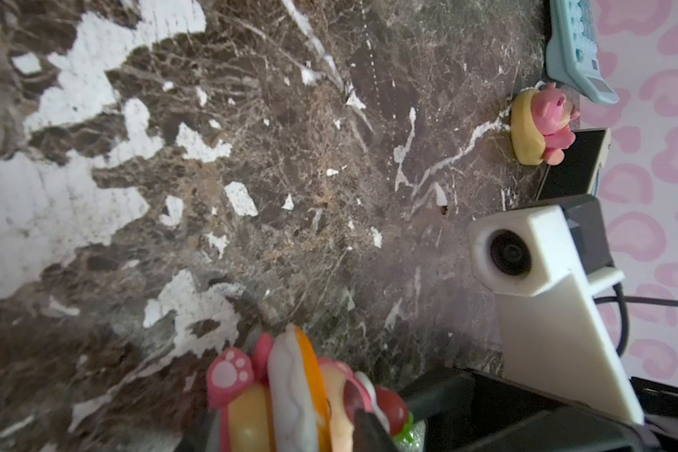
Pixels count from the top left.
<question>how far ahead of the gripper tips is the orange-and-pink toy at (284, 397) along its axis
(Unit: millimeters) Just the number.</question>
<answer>5</answer>
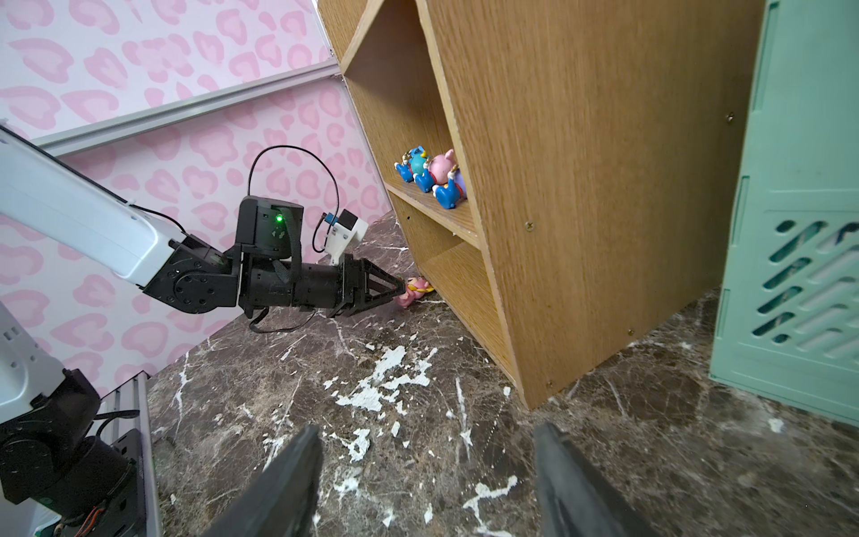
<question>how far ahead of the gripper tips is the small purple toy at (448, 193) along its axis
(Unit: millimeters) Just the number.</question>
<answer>193</answer>
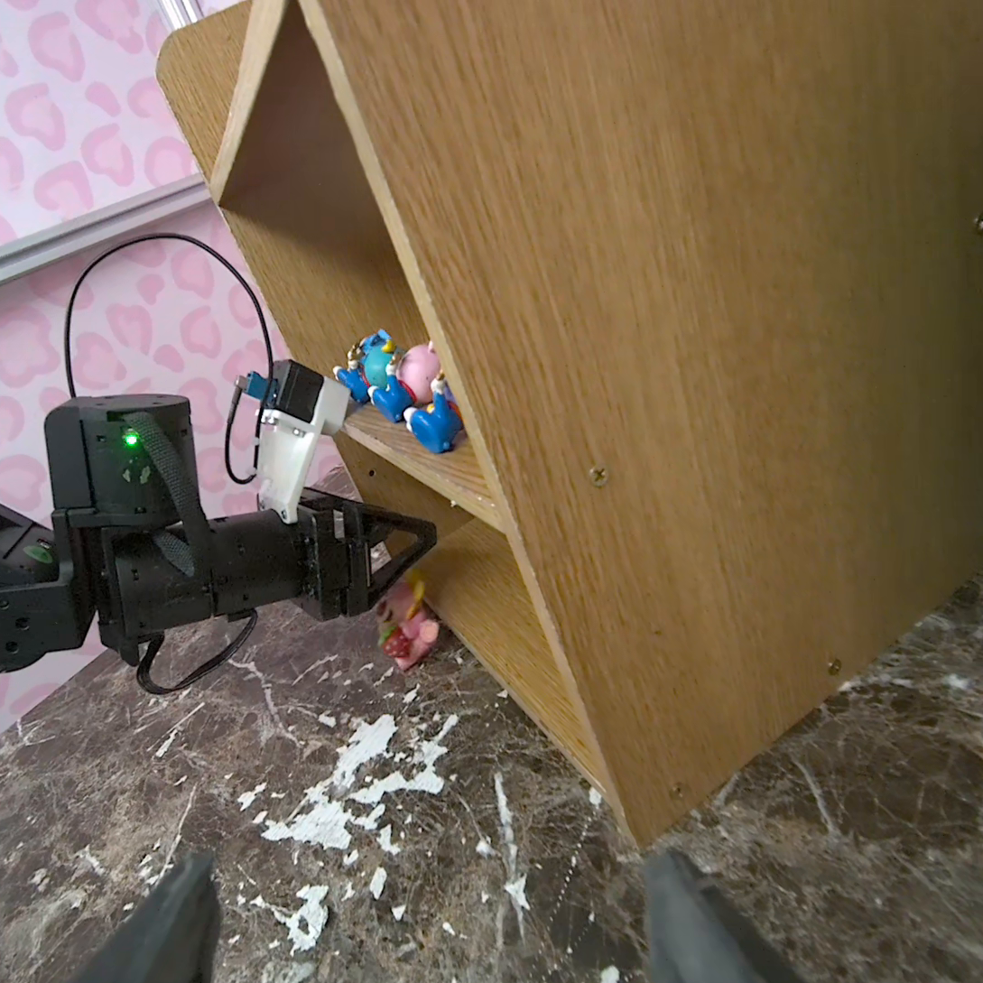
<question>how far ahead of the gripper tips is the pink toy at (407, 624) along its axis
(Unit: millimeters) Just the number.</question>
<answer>327</answer>
